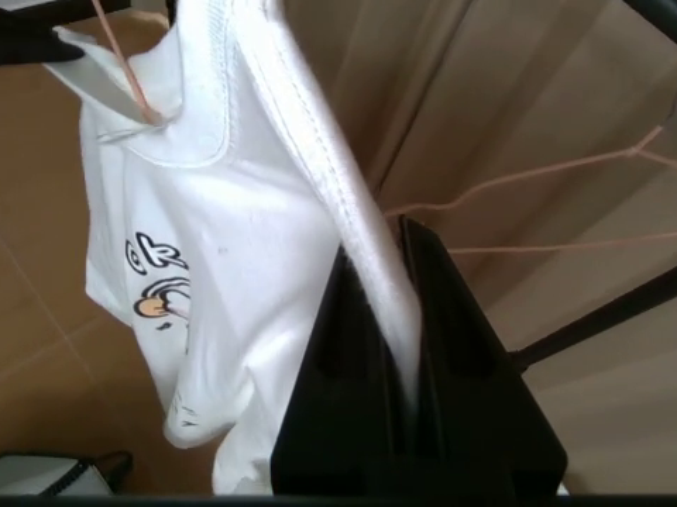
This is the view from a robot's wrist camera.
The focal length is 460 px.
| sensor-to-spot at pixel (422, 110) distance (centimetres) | 86 |
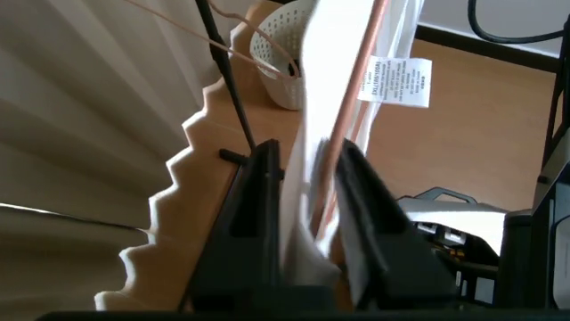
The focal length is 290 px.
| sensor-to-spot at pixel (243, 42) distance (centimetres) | 145 |
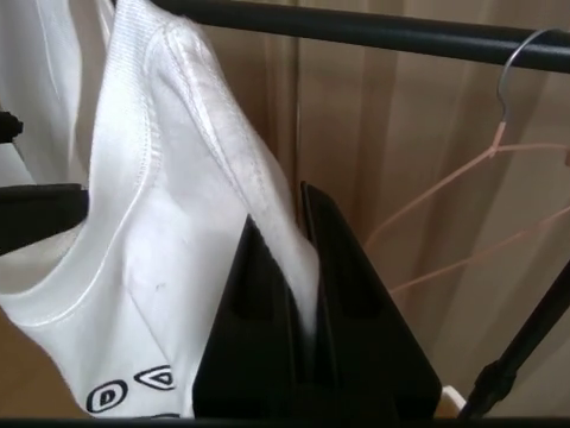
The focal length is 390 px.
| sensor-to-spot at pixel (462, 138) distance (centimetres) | 63 |
